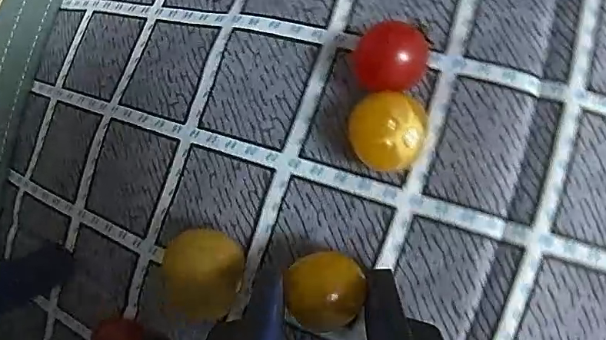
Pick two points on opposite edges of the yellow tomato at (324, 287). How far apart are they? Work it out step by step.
Real size ≈ 2.4 cm
Edge pixels: (324, 249), (324, 335)
Size in the image = 335 - 249 = 86 px
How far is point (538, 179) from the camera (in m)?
0.124
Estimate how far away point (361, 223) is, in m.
0.137
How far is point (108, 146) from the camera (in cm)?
17.0
